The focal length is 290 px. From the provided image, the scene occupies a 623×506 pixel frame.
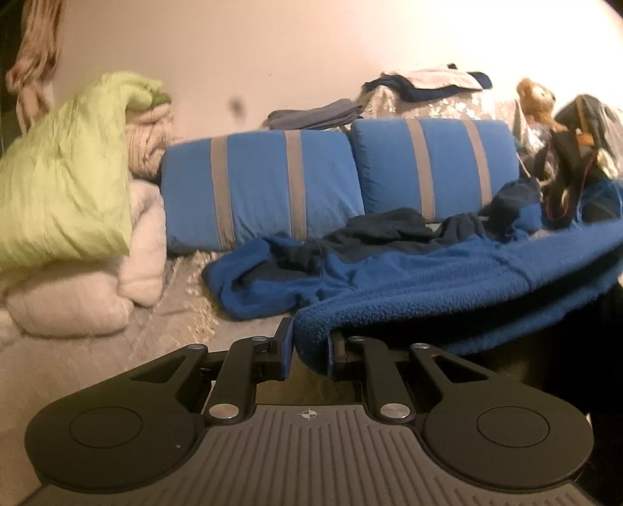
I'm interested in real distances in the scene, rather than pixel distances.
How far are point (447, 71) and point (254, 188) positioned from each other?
0.731 m

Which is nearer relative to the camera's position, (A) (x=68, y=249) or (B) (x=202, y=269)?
(A) (x=68, y=249)

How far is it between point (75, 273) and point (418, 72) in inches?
40.04

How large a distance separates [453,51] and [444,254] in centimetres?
87.4

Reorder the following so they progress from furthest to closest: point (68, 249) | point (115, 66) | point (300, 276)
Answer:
point (115, 66)
point (300, 276)
point (68, 249)

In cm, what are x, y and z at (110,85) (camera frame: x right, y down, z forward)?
(-44.6, -39.4, 45.3)

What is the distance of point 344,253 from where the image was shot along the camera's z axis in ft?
1.962

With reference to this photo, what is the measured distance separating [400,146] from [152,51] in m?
0.952

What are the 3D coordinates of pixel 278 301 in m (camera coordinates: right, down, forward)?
(-0.048, 0.069, 0.477)

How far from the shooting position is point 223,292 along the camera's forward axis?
1.618 ft

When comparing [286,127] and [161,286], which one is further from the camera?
[286,127]

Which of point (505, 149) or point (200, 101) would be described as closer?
point (505, 149)

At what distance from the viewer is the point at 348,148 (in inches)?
29.43

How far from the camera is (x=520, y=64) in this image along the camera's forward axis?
0.787 metres

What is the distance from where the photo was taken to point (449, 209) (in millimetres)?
725

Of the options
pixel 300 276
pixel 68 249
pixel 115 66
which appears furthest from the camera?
pixel 115 66

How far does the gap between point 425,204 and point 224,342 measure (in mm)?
603

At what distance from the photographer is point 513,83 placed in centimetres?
81.6

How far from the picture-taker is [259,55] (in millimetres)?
824

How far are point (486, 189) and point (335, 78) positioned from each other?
61.9 centimetres

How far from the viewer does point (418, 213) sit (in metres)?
0.664

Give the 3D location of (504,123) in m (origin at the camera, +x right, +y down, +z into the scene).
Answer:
(0.621, -0.430, 0.686)

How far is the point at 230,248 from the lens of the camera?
0.723 m
